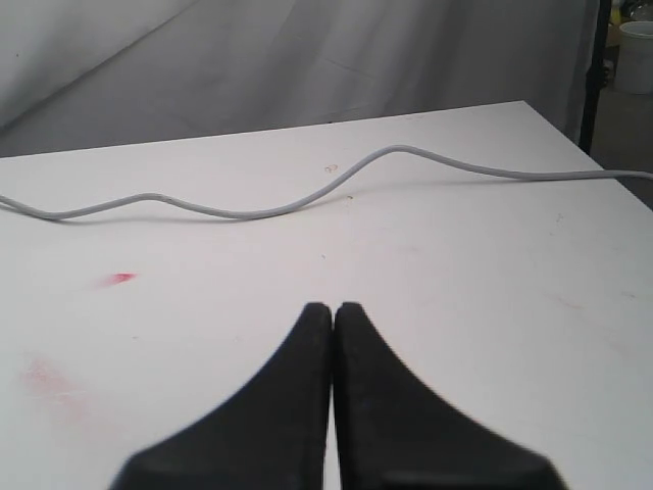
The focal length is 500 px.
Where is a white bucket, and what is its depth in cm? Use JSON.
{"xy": [636, 53], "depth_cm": 262.6}
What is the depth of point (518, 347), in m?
0.342
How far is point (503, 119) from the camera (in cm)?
64.9
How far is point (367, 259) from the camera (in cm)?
43.2
